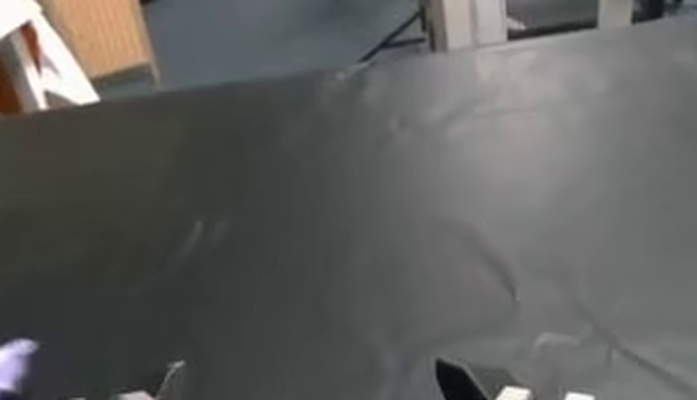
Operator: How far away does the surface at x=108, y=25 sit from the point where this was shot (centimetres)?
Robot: 262.0 cm
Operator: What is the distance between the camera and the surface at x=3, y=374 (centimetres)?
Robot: 32.6 cm
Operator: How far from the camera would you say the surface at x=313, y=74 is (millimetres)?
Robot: 605 mm
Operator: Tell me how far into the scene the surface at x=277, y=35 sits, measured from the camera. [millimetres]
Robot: 3042 mm
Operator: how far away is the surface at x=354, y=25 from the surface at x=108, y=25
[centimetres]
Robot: 105.3 cm
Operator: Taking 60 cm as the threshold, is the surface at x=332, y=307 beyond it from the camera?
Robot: no
